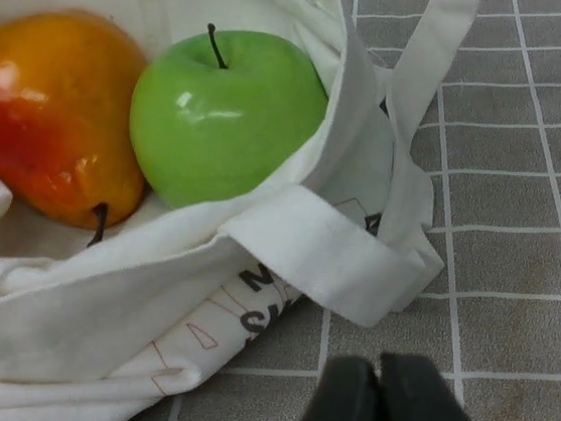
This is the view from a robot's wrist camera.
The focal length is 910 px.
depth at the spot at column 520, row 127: 44.0 centimeters
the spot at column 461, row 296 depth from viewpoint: 35.2 centimeters
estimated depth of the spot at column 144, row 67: 39.5 centimeters
